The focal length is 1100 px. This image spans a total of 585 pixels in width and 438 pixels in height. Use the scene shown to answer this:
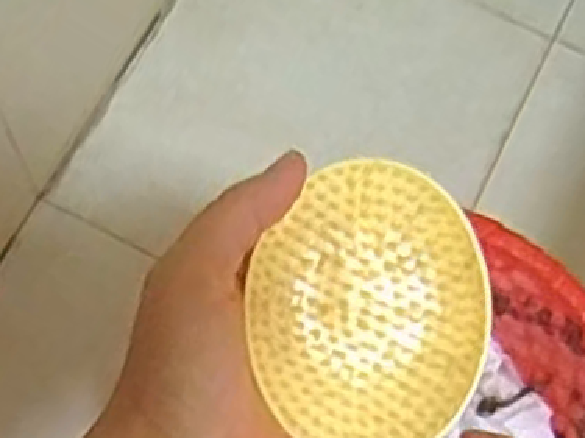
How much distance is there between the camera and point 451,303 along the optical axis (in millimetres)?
354

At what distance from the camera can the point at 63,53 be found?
0.72 metres

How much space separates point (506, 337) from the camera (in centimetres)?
63.8

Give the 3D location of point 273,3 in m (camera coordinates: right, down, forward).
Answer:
(-0.015, -0.172, 0.874)

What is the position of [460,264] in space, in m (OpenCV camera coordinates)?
(0.054, 0.014, 0.355)

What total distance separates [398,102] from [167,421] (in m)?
0.60

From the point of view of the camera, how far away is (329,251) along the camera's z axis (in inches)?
13.97

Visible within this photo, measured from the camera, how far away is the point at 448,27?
897mm

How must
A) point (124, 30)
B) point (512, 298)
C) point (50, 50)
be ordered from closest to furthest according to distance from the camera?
point (512, 298) < point (50, 50) < point (124, 30)

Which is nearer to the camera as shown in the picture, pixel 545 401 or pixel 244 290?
pixel 244 290

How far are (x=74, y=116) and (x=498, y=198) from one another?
1.065 ft

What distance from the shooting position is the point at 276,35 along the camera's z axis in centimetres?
86.7

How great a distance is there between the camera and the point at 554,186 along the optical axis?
33.67 inches

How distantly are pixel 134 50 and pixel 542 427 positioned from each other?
429 millimetres

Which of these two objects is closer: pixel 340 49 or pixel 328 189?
pixel 328 189

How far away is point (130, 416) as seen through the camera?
0.31 metres

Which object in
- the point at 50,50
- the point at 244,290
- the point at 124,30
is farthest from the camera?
the point at 124,30

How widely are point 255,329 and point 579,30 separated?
0.63 m

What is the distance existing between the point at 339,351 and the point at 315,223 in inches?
1.63

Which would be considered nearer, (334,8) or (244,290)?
(244,290)

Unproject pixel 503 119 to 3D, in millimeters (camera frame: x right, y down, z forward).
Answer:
(166, -79, 873)

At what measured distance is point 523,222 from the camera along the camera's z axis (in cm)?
83.9

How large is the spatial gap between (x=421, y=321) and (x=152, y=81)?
53.0 centimetres
